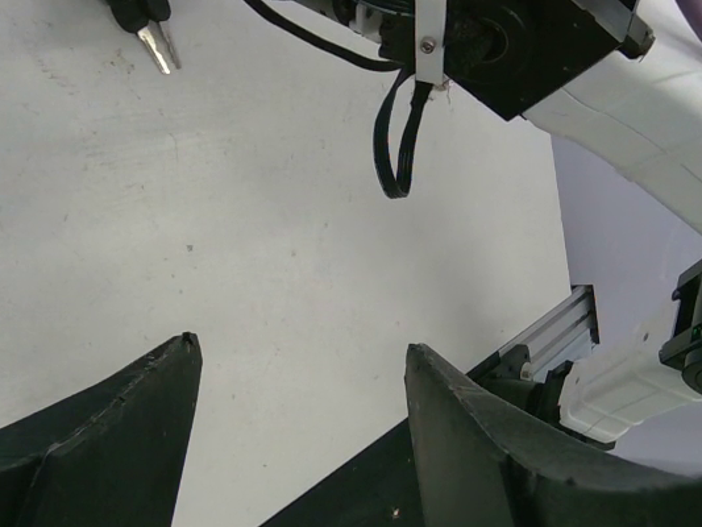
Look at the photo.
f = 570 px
How distant is the spot at pixel x=682, y=67 from the spot at pixel x=149, y=509? Answer in mm.
231 mm
How far away from the viewer does the spot at pixel x=592, y=53 sit? Answer in mm.
205 mm
I want to know how far the spot at pixel x=149, y=509 is from the camera. Answer in mm.
106 mm
